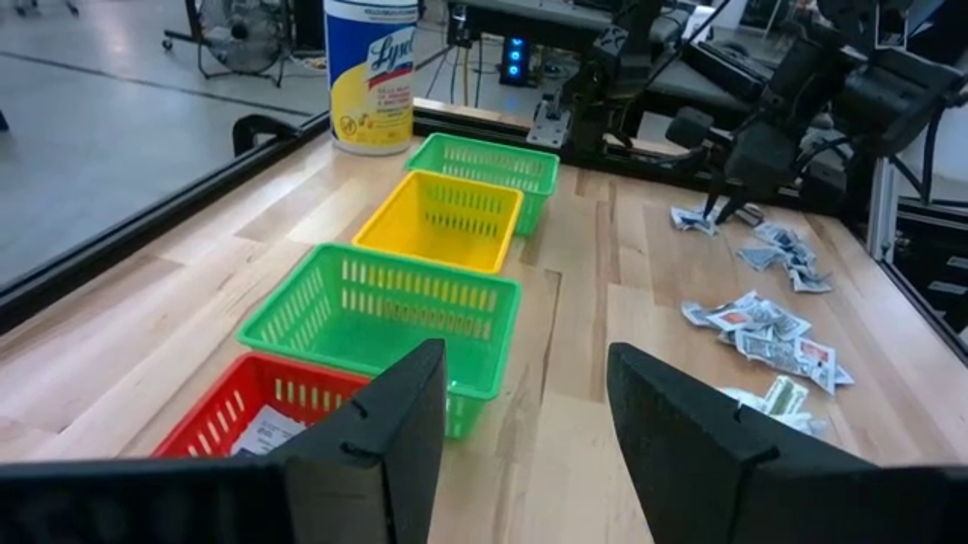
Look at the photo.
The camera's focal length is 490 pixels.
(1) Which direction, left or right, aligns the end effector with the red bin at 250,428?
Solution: For the red bin at 250,428, it's left.
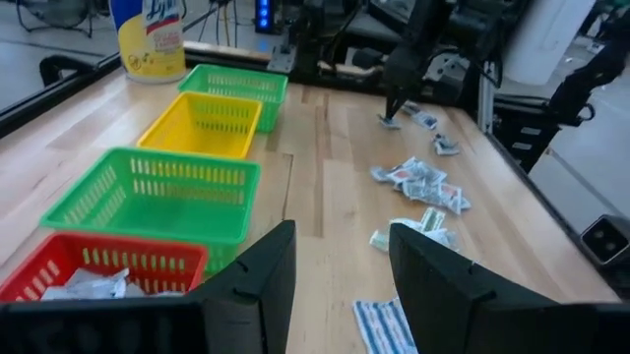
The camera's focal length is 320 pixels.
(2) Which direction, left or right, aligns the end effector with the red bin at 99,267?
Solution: For the red bin at 99,267, it's left.
